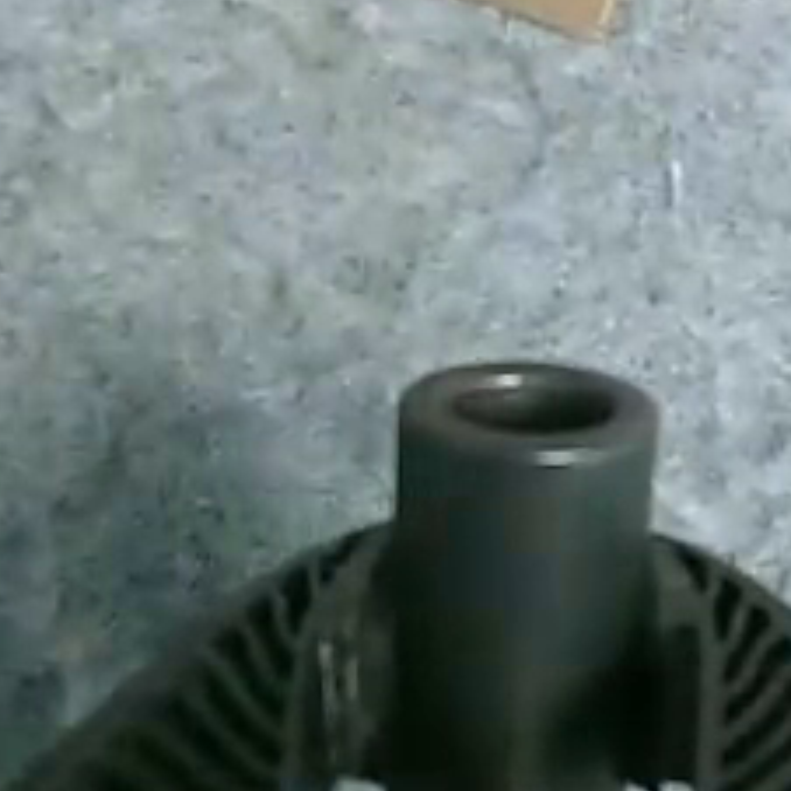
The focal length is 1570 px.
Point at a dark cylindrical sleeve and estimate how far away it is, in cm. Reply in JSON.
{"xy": [523, 603], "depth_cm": 11.4}
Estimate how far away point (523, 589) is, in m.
0.11
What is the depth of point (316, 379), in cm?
20.5
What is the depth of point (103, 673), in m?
0.18
